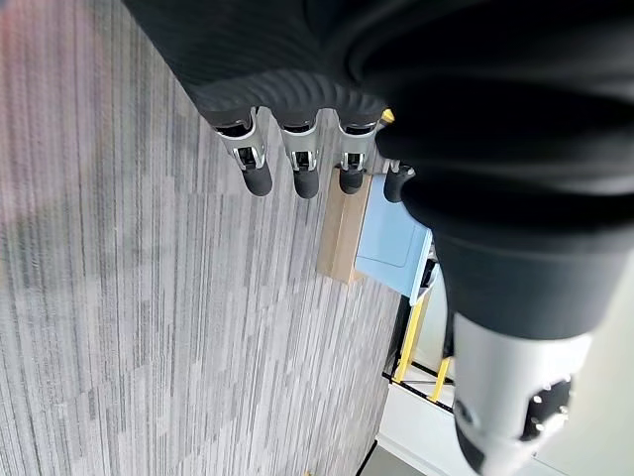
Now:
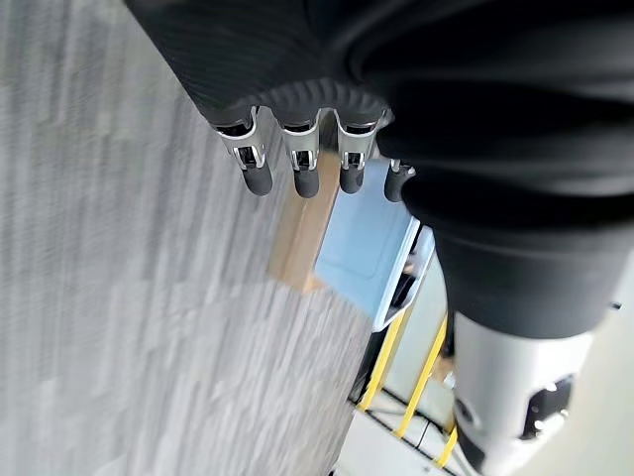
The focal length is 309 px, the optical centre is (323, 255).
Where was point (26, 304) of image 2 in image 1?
[186, 311]
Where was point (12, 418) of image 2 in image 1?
[177, 391]
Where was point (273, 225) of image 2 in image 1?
[319, 234]
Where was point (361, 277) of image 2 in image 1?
[394, 265]
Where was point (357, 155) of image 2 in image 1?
on the gripper
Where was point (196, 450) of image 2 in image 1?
[278, 416]
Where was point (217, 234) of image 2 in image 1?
[284, 247]
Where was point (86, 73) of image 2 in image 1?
[215, 160]
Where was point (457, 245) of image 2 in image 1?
on the gripper
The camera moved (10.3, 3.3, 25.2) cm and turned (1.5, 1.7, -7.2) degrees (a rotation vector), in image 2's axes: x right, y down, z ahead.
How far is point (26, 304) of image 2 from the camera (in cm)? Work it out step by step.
Match in image 1: (186, 311)
Lens distortion: small
Without the rotation = (186, 311) rotated by (-1.5, -1.7, 7.2) degrees = (168, 302)
Parallax in x = 168 - 26 = 142 px
Pixels from centre = 168 - 323 = -155 px
Depth = (focal length * move right - pixels from centre * move ahead) / parallax = (309 * 10.3 - (-155) * 25.2) / 142 = (3182.7 - (-3906)) / 142 = 7088.7 / 142 = 49.9 cm
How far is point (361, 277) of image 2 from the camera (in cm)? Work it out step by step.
Match in image 1: (394, 265)
Lens distortion: small
Without the rotation = (394, 265) rotated by (-1.5, -1.7, 7.2) degrees = (382, 281)
Parallax in x = 382 - 361 = 21 px
Pixels from centre = 382 - 323 = 59 px
Depth = (focal length * move right - pixels from centre * move ahead) / parallax = (309 * 10.3 - 59 * 25.2) / 21 = (3182.7 - 1486.8) / 21 = 1695.9 / 21 = 80.8 cm
